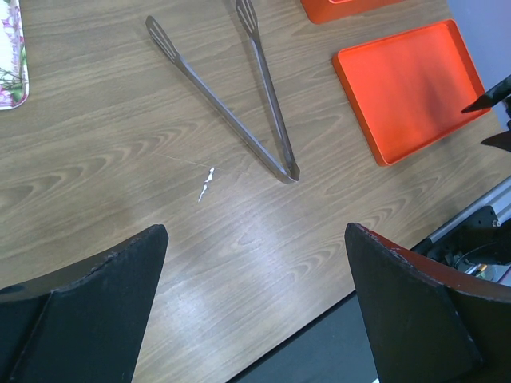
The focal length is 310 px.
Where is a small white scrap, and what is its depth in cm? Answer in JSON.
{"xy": [211, 171], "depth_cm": 39.7}
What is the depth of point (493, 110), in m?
0.64
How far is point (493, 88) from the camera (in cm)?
44.9
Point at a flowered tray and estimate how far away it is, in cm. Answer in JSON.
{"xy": [13, 57], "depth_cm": 33.2}
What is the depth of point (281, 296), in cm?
40.8
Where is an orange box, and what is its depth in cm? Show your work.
Position in the image: (409, 81)
Endpoints: (391, 35), (436, 140)
Span in pixels = sqrt((436 - 391)^2 + (140 - 35)^2) = 114 px
True span ≈ 20.5 cm
Depth = focal length * true span / span in pixels = 310 * 20.5 / 114 = 55.7 cm
